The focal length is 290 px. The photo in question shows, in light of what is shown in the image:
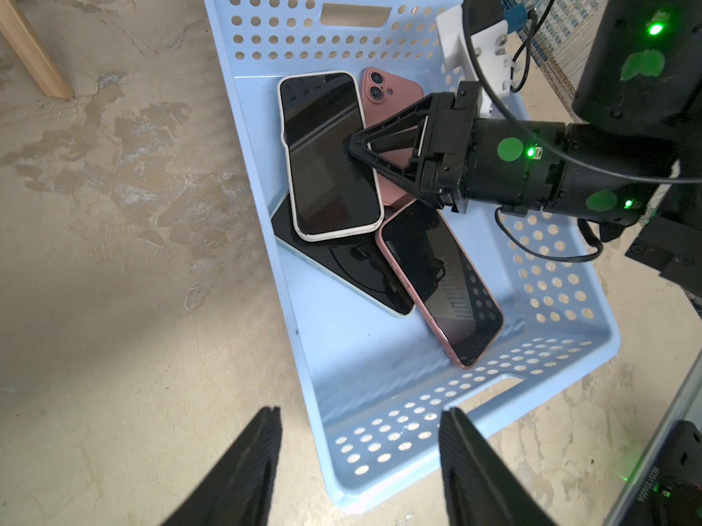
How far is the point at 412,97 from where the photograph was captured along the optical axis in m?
0.312

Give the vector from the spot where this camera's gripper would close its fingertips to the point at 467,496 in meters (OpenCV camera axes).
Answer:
(0.024, 0.004, -0.026)

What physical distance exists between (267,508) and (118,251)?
0.697 ft

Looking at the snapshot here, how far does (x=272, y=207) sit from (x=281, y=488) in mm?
199

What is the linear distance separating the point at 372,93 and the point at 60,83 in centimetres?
25.3

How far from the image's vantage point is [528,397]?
7.65 inches

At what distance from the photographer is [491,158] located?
0.620 ft

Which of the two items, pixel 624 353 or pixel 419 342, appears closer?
pixel 419 342

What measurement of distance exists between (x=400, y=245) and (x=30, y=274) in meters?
0.265

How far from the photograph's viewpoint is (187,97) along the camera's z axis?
261 mm

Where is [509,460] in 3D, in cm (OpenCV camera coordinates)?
(14.5, 16.9, 26.6)

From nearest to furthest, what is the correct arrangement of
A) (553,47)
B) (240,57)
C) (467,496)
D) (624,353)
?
(467,496)
(240,57)
(624,353)
(553,47)

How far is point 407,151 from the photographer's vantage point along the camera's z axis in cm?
25.8

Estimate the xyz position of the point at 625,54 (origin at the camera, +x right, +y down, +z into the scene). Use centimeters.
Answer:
(13.6, -9.6, 13.6)

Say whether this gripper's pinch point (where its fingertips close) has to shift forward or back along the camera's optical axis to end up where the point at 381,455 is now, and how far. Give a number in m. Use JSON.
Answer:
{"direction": "forward", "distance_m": 0.085}

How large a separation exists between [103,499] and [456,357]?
0.260 metres

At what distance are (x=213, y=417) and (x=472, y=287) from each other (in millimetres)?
237

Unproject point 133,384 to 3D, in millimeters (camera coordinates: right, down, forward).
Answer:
(-146, 77, 207)

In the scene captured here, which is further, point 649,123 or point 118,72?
point 118,72

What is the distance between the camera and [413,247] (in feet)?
0.881

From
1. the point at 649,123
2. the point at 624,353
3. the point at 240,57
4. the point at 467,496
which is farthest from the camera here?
the point at 624,353

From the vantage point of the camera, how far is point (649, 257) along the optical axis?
6.54 inches

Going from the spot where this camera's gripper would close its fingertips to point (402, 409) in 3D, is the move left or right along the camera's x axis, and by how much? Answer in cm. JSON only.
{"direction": "right", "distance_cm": 3.6}

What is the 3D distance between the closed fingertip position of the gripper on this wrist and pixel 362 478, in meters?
0.094

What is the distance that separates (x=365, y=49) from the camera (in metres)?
0.278

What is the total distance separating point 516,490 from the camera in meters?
0.063

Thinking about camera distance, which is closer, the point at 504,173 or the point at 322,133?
the point at 504,173
